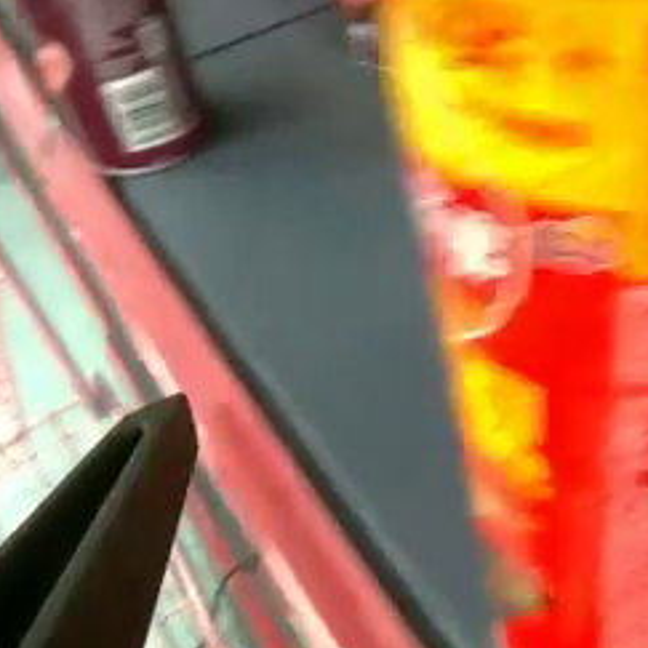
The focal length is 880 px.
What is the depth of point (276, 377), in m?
0.335
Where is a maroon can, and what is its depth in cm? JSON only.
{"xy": [124, 134], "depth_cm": 40.7}
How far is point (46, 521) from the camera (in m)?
0.094
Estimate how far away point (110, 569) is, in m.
0.096
